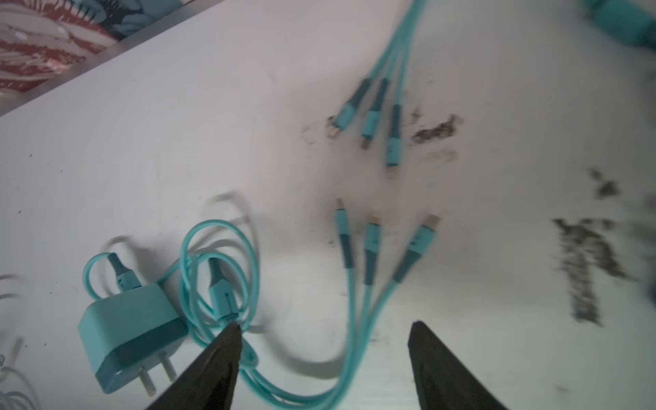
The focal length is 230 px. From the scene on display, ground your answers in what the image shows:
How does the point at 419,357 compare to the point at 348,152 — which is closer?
the point at 419,357

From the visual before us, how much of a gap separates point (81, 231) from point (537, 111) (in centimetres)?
34.4

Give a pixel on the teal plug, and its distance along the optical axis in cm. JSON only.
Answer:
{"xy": [130, 333], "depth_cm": 14.2}

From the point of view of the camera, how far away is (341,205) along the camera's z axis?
14.4 centimetres

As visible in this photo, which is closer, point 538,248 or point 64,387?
point 538,248

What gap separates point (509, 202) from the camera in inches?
4.74

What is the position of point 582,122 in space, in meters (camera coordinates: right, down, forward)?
(0.128, -0.037, 0.115)

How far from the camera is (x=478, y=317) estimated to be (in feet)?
0.393

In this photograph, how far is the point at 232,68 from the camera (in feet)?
0.572

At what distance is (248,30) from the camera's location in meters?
0.174

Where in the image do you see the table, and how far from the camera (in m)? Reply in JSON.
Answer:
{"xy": [178, 159], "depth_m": 0.180}

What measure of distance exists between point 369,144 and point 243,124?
0.093 metres

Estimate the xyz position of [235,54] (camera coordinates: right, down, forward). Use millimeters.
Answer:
(-70, -104, 175)

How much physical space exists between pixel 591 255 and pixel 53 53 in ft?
1.540

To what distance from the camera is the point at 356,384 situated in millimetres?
133

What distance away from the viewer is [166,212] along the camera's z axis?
179mm

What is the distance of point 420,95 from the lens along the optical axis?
137 millimetres

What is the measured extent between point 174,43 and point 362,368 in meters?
0.266

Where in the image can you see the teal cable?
[216, 270]

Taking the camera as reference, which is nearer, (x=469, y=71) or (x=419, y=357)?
(x=419, y=357)
